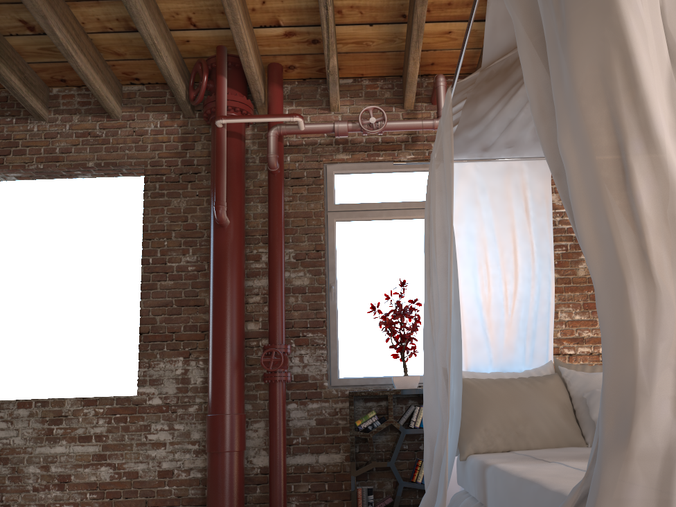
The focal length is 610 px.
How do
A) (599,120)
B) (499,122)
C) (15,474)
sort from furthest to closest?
(15,474)
(499,122)
(599,120)

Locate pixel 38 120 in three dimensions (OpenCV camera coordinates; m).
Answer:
(-2.39, -1.05, 5.12)

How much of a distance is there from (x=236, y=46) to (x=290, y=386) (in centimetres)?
239

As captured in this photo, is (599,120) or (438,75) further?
(438,75)

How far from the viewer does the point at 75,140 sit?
200 inches

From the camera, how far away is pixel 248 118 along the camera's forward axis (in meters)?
4.44

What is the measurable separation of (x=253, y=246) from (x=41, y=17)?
6.49 feet

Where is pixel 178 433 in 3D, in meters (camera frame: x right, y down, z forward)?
(-1.17, 1.32, 4.44)

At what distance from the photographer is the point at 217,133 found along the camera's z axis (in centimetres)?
452

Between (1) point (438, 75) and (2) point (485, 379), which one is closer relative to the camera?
(2) point (485, 379)

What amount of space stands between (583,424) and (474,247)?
1.12 m

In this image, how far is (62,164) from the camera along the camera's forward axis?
504cm

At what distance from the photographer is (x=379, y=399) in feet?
14.5

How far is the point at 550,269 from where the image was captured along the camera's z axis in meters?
3.37

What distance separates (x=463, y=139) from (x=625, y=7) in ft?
7.30

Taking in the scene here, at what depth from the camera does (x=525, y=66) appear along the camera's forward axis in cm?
164

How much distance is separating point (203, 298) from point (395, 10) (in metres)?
2.48

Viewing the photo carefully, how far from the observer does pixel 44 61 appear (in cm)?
487

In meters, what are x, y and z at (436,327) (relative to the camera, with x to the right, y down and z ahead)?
(0.50, 0.37, 3.02)

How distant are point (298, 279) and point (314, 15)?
1.86 m

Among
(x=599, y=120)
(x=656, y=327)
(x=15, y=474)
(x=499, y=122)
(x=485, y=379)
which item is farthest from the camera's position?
(x=15, y=474)

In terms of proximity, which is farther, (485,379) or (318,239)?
(318,239)

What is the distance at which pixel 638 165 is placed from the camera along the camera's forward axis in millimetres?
1101
